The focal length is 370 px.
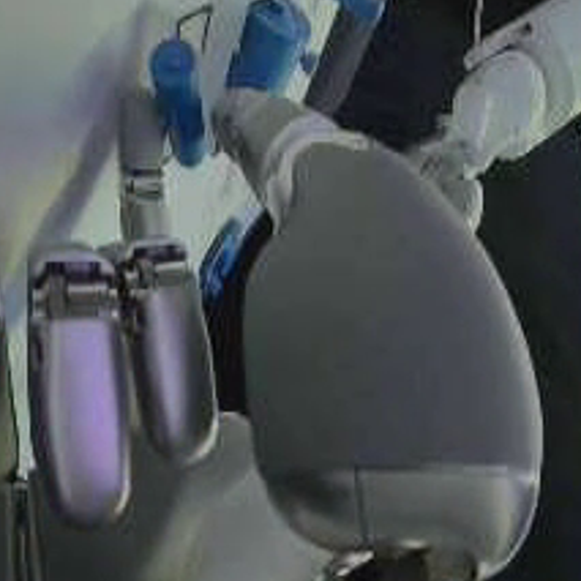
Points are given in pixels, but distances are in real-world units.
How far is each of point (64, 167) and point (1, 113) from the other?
0.03 m

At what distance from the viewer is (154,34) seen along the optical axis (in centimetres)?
10.0

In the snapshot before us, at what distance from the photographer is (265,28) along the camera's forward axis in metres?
0.12

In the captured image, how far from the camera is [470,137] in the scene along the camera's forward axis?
35.6 centimetres

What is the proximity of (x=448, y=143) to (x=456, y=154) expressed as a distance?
1.6 cm

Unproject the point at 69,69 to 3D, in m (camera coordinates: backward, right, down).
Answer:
(-0.081, -0.061, -0.049)

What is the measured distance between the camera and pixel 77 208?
120 mm

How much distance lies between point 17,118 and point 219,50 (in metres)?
0.08

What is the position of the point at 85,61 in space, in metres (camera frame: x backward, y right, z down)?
(-0.085, -0.059, -0.053)

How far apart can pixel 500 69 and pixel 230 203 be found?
0.31 metres

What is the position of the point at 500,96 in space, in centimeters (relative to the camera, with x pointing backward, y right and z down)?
(-33.5, 22.8, -14.9)

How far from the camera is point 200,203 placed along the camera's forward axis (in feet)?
0.81

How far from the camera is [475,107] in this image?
345mm

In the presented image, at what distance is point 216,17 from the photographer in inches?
4.35

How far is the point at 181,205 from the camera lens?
21.8 centimetres

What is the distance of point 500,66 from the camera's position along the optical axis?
334 mm
